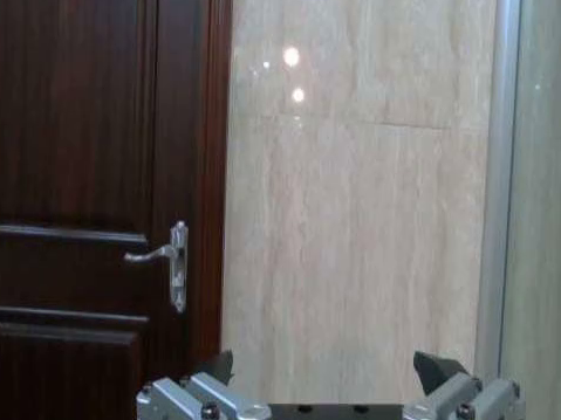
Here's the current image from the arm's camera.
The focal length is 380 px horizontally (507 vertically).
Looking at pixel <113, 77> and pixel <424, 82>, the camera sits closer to pixel <424, 82>.
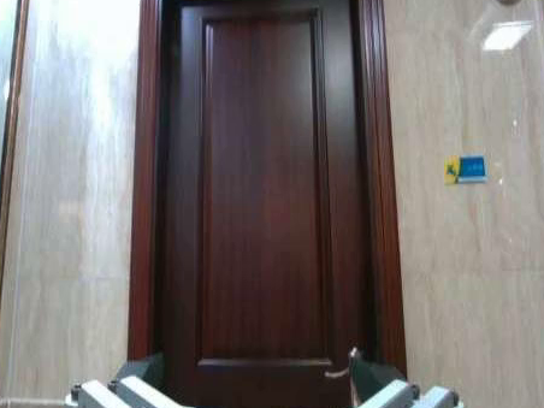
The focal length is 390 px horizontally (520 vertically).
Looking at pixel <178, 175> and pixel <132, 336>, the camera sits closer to pixel <132, 336>.
